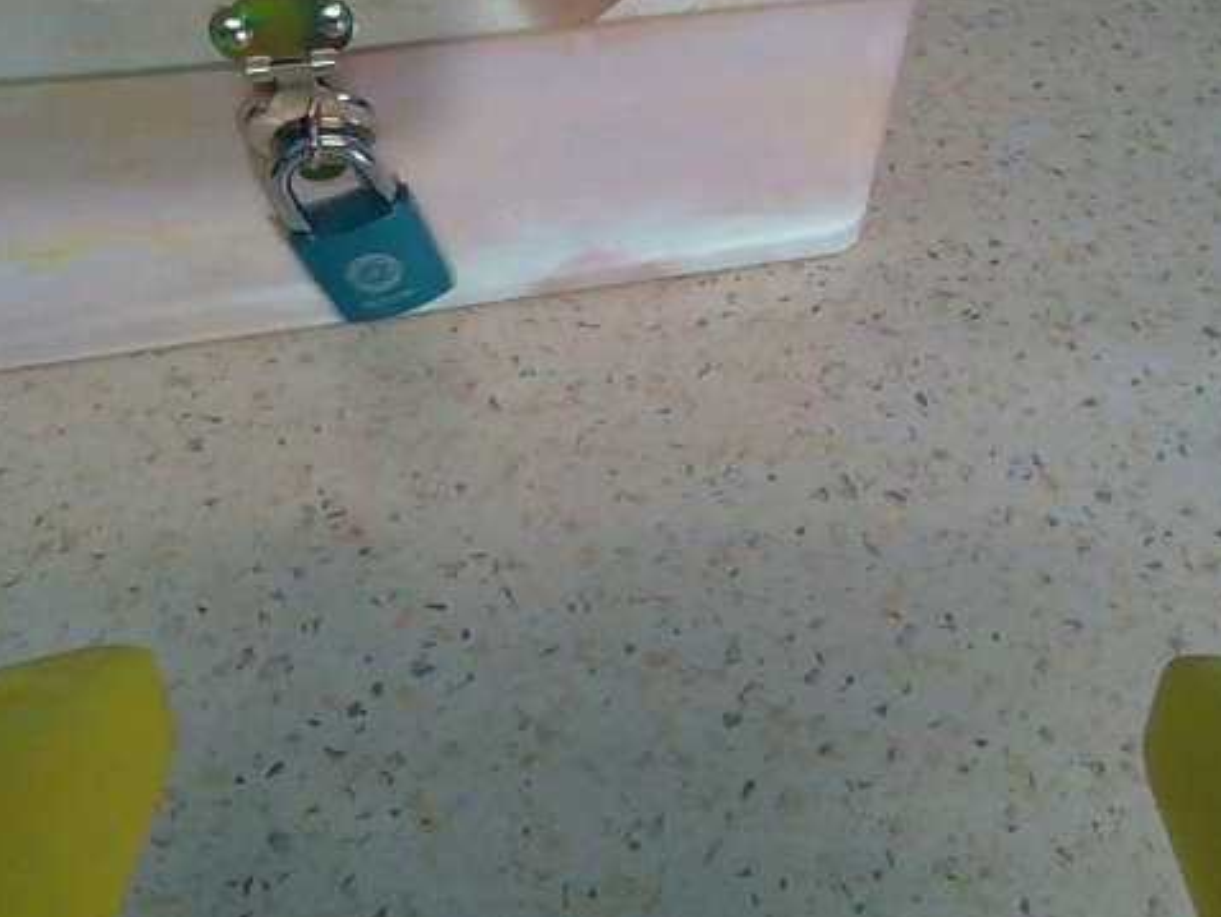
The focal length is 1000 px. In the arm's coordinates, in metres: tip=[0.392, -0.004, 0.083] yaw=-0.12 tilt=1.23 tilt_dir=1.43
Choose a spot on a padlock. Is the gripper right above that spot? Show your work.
Padlock: pixel (369, 254)
Going straight down, the gripper lands at: (637, 912)
Offset right in the image ≈ -0.054 m
Offset up in the image ≈ 0.104 m
Image right, in the arm's axes = (cos(yaw), sin(yaw)) = (cos(-0.12), sin(-0.12)) = (0.993, -0.120)
Image up, in the arm's axes = (-sin(yaw), cos(yaw)) = (0.120, 0.993)
Move = offset right × image right + offset up × image up = -0.054 × (0.993, -0.120) + 0.104 × (0.120, 0.993) = (-0.041, 0.110) m
Goal = tip + move = (0.392, -0.004) + (-0.041, 0.110) = (0.351, 0.106) m
Length of the move = √((-0.041)² + 0.110²) = 0.117 m
Lined up (within 0.02 m)? 0.117 ≥ 0.02, so no
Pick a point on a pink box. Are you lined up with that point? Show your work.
Pink box: pixel (591, 116)
Going straight down, the gripper lands at: (637, 912)
Offset right in the image ≈ -0.012 m
Offset up in the image ≈ 0.123 m
Image right, in the arm's axes = (cos(yaw), sin(yaw)) = (cos(-0.12), sin(-0.12)) = (0.993, -0.120)
Image up, in the arm's axes = (-sin(yaw), cos(yaw)) = (0.120, 0.993)
Move = offset right × image right + offset up × image up = -0.012 × (0.993, -0.120) + 0.123 × (0.120, 0.993) = (0.003, 0.124) m
Goal = tip + move = (0.392, -0.004) + (0.003, 0.124) = (0.395, 0.120) m
Length of the move = √(0.003² + 0.124²) = 0.124 m
Lined up (within 0.02 m)? 0.124 ≥ 0.02, so no
